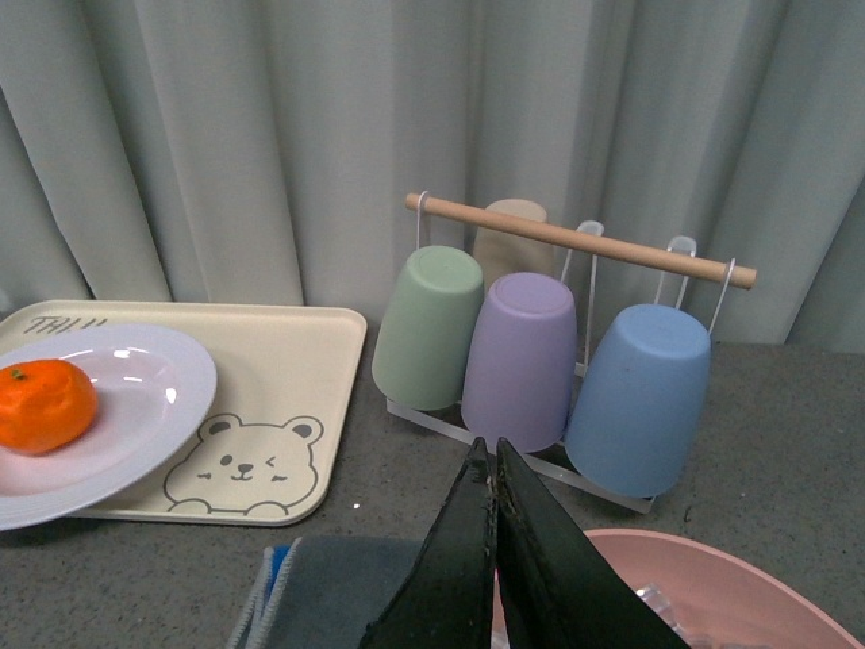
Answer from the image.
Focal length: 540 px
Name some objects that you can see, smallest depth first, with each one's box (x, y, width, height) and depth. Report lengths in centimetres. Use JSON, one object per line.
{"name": "pink bowl", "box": [587, 530, 277, 119], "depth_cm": 26.2}
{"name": "blue cup", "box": [564, 304, 147, 194], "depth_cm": 31.5}
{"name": "dark gray cloth", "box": [228, 537, 194, 112], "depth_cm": 32.4}
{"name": "purple cup", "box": [462, 273, 115, 179], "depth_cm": 34.3}
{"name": "cup drying rack", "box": [385, 192, 372, 322], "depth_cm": 35.1}
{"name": "green cup", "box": [372, 246, 112, 165], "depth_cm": 36.5}
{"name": "beige bear tray", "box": [0, 300, 366, 226], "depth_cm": 43.7}
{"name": "beige cup", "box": [472, 199, 82, 92], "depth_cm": 44.6}
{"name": "white plate", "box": [0, 324, 216, 206], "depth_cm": 49.0}

